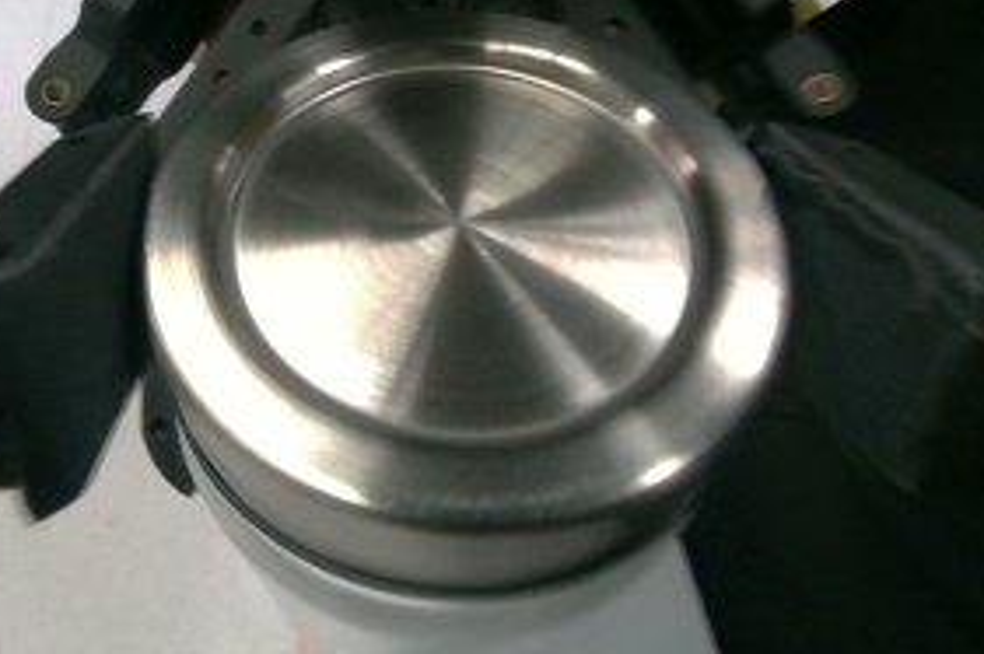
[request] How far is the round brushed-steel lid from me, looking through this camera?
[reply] Estimated at 8.1 centimeters.
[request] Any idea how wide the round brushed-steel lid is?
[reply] I'd estimate 6.6 centimeters.
